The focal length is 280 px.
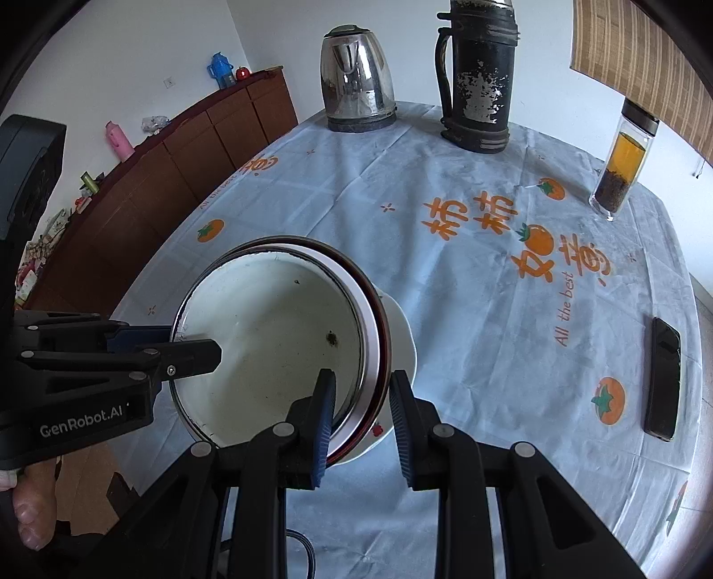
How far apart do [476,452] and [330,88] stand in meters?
0.635

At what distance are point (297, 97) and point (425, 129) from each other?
2153mm

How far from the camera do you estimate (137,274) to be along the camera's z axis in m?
1.477

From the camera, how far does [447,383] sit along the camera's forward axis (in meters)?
0.235

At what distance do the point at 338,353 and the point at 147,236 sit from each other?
202.4cm

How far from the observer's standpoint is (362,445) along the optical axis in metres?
0.181

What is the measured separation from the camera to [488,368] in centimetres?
23.5

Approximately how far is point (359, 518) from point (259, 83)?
253.0cm

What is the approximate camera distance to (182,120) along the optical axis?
4.269ft

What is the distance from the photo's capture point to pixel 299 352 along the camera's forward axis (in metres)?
0.161

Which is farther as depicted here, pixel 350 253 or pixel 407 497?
pixel 350 253

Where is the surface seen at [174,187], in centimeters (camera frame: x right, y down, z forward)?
(-130.5, -84.0, 146.8)

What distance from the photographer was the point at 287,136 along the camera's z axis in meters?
0.545

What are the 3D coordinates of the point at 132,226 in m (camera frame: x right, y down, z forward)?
(-1.521, -0.537, 1.306)

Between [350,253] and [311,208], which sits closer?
[350,253]

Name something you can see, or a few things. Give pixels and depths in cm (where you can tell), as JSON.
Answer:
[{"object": "steel kettle", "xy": [357, 80], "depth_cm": 41.3}, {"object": "white floral bowl", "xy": [403, 330], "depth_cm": 22.2}, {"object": "brown sideboard", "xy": [178, 169], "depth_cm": 143.1}, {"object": "glass tea bottle", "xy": [621, 165]}, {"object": "white enamel bowl", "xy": [268, 339], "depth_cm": 16.6}, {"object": "worn black flask", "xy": [479, 76]}]

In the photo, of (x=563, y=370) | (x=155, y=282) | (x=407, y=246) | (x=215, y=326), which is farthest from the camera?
(x=155, y=282)

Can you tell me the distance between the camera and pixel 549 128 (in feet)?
3.526
